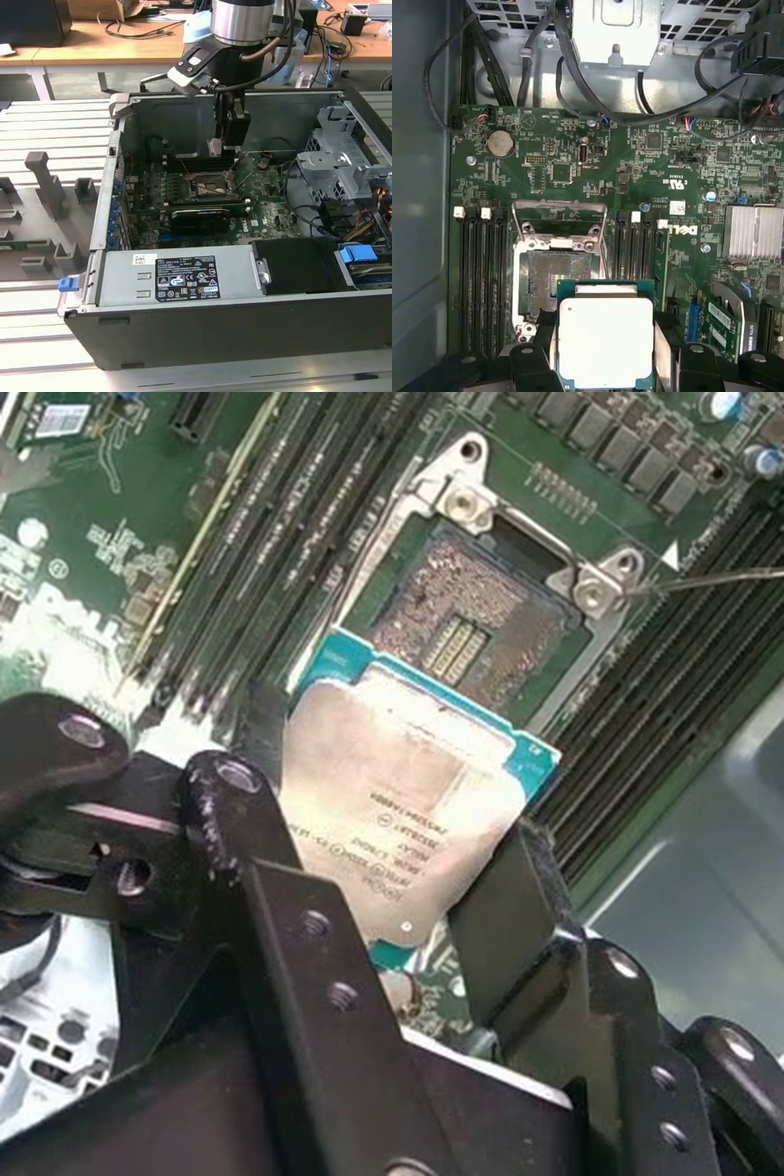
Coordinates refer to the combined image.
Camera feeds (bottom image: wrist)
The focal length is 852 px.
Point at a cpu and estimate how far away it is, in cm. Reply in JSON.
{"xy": [408, 802], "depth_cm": 14.0}
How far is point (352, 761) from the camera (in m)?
0.139
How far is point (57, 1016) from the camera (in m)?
0.335
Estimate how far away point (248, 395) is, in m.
0.227
